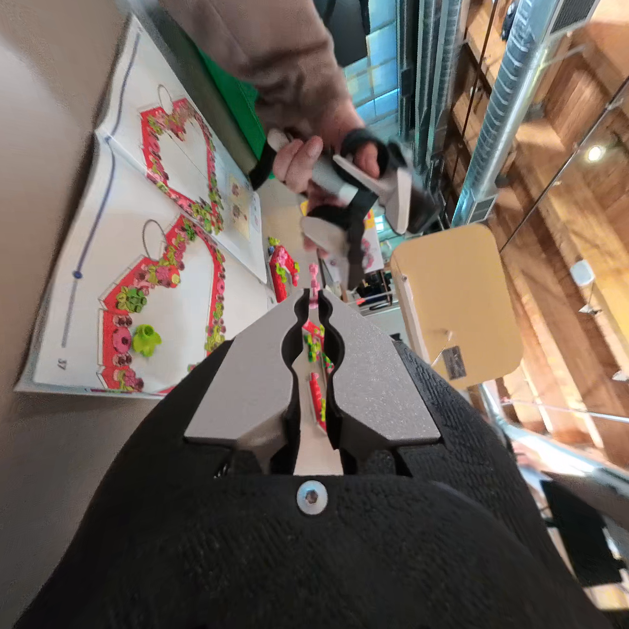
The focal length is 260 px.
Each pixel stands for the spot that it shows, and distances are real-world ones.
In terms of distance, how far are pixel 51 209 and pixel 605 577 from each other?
2.881 feet

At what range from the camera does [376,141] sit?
0.693ft

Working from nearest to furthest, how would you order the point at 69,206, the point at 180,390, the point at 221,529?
the point at 221,529
the point at 180,390
the point at 69,206

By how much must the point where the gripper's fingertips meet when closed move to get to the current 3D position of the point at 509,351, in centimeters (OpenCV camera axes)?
(42.8, 9.5, 42.6)

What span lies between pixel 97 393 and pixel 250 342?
6.5 cm

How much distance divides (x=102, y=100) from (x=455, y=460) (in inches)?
8.71

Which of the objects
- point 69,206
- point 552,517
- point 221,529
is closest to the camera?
point 221,529

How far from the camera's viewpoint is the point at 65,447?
89 millimetres

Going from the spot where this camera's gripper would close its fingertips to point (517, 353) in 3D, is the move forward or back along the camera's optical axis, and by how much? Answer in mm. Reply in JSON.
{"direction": "forward", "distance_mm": 427}

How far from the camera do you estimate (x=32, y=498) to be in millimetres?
79

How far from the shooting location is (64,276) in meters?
0.099

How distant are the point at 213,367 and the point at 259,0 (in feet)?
0.868

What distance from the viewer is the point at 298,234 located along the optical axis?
47.7 centimetres

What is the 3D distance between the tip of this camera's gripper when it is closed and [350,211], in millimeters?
126

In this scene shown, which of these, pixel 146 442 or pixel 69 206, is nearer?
pixel 146 442

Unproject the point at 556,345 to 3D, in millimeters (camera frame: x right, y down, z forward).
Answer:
(3484, 450, 3800)

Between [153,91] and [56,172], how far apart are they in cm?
11.6

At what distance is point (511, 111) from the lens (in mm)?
2784

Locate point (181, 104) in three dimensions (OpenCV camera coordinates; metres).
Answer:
(-0.106, -0.167, 0.209)

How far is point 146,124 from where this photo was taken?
165mm

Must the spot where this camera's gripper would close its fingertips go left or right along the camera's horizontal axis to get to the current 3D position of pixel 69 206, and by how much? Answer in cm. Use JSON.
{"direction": "left", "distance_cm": 10.2}

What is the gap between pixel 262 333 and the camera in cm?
10.0

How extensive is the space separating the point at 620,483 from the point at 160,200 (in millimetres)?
734

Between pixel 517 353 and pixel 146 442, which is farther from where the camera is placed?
pixel 517 353

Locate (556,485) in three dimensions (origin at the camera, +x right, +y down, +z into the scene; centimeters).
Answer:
(46.5, 33.0, 50.8)

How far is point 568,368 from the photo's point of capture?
3.693 m

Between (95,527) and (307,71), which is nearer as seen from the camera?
(95,527)
